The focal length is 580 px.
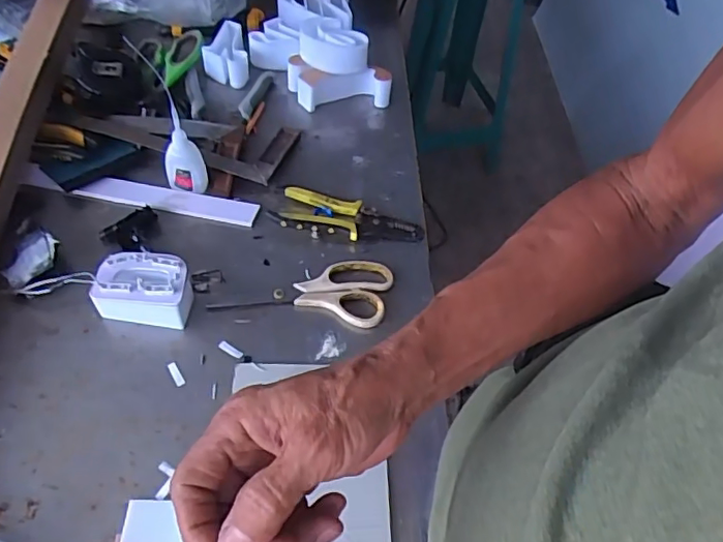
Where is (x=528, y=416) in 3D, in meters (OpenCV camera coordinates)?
(0.091, 0.080, 0.315)

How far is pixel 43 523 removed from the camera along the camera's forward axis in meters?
0.458

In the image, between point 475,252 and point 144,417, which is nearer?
point 144,417

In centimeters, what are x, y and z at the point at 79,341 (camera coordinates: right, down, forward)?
(-26.9, 6.7, 55.0)

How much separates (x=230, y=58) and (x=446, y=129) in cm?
106.7

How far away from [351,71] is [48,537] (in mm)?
613

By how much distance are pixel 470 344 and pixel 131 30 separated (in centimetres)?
77.3

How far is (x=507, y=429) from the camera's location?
1.064 ft

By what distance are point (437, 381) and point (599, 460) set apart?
92 mm

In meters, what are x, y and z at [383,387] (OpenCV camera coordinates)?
(0.011, 0.059, 0.293)

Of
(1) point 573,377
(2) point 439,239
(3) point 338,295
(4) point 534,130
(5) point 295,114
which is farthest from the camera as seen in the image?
(4) point 534,130

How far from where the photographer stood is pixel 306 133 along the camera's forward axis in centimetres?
75.6

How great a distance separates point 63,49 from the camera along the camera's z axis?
73.3 cm

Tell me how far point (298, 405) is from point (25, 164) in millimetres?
560

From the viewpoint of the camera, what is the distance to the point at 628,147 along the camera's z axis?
2.042m

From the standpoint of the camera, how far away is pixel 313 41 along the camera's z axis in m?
0.743

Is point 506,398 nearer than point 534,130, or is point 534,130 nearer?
point 506,398

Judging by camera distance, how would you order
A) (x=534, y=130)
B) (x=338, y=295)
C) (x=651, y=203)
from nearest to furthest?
(x=651, y=203)
(x=338, y=295)
(x=534, y=130)

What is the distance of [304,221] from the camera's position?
635 millimetres

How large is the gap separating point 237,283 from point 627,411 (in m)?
0.422

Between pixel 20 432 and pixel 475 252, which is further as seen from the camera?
pixel 475 252

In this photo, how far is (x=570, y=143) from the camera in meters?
1.978

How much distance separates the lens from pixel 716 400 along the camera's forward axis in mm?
224
